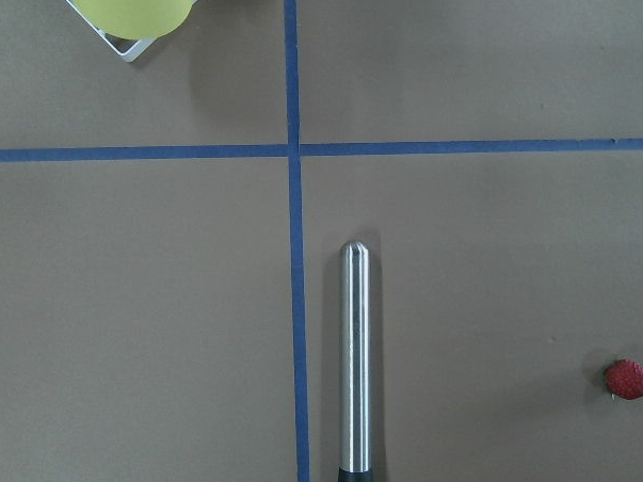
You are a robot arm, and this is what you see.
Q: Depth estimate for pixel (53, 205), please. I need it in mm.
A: It's roughly 383 millimeters from the lens.
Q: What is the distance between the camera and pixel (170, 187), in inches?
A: Its depth is about 15.3 inches.
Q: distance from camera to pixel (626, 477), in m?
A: The camera is 0.401 meters from pixel (626, 477).
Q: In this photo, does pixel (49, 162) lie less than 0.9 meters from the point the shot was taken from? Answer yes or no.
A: yes
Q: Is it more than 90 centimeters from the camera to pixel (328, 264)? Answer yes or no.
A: no
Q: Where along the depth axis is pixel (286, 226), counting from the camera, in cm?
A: Roughly 39.2 centimeters.
